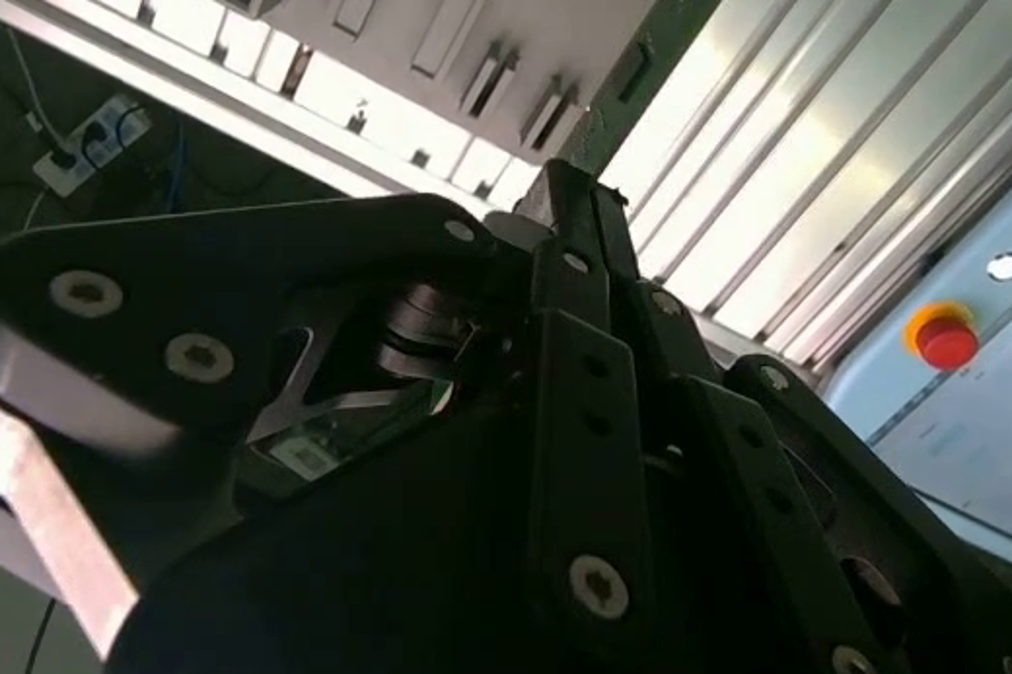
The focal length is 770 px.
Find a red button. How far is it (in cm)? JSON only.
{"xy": [944, 339], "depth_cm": 41.6}
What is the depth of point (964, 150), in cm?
41.5
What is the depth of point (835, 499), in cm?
10.7
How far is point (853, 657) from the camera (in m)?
0.07
